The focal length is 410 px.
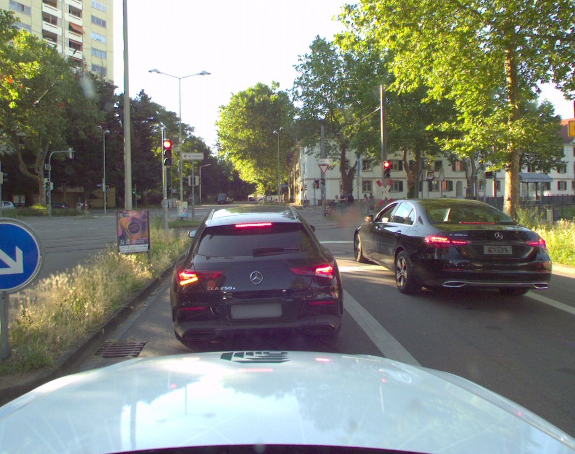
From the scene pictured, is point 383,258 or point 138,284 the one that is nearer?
point 138,284

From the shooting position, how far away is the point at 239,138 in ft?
202

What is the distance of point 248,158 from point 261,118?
25.2 ft

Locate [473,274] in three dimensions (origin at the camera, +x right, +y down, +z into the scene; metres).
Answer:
(2.33, 0.59, 5.56)

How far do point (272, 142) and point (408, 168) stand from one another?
21856 millimetres

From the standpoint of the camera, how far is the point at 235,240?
4.01 meters

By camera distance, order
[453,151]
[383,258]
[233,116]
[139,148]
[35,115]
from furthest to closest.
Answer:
[233,116], [139,148], [35,115], [453,151], [383,258]

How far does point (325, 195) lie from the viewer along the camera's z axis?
194 feet

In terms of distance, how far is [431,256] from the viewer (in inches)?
223

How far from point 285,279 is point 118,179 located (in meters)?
55.8

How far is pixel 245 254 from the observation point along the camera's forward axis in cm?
397

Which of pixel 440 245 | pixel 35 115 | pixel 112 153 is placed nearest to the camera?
pixel 440 245

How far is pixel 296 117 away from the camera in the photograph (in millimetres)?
47120

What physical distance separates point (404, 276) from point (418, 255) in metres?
0.52

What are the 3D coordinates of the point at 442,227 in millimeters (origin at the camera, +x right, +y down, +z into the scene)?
(2062, -13, 5810)

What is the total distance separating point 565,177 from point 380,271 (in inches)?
3177

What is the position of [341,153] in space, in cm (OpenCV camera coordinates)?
(592, -834, 4718)

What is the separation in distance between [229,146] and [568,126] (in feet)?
193

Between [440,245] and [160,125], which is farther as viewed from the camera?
[160,125]

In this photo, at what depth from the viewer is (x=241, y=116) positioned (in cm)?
6201

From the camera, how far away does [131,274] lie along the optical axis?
20.7 feet

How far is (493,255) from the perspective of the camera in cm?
565

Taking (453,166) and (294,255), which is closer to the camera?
(294,255)
